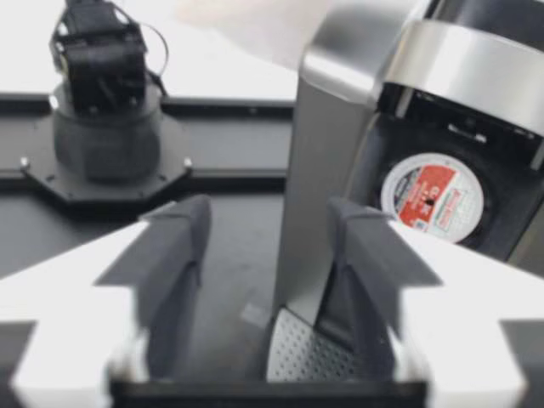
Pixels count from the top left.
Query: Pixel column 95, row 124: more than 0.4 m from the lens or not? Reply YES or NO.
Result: YES
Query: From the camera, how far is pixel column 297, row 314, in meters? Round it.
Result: Estimated at 0.52 m.
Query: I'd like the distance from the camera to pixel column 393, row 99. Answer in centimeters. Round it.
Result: The camera is 30 cm from pixel column 393, row 99.
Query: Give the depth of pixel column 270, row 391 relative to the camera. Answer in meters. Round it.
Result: 0.06 m or so.
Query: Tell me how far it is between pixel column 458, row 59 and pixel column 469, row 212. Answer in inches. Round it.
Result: About 3 in apart.
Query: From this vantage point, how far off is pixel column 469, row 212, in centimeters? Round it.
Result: I'd estimate 28 cm.
